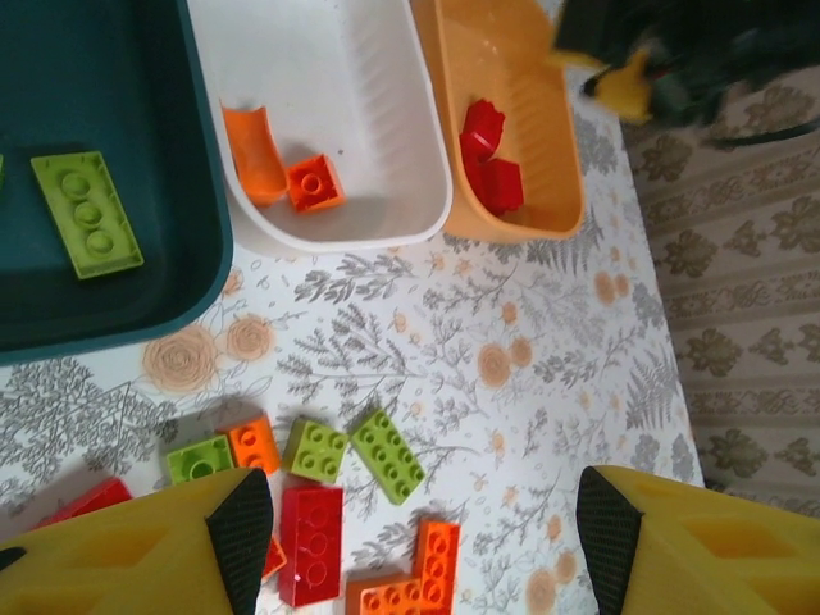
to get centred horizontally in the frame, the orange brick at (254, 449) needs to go right.
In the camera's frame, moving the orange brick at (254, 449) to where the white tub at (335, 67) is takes 2.7 cm to the right, 26.8 cm up and 11.4 cm forward.
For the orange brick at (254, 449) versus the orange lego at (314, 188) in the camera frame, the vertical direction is down.
